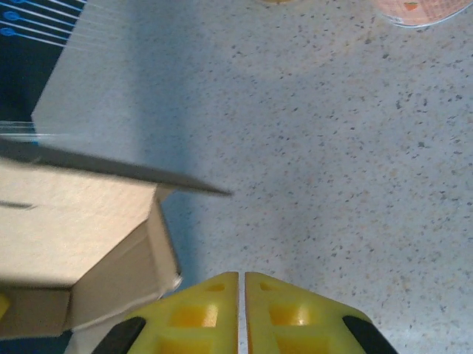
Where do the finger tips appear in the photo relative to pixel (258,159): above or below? below
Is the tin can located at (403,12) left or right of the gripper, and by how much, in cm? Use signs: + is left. -10.5
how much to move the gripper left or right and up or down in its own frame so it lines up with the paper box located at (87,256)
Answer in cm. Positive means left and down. (+10.1, +5.7)
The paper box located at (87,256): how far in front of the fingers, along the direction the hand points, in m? 0.079
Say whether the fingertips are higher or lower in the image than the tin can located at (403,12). lower
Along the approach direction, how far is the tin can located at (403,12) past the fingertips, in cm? 14.6
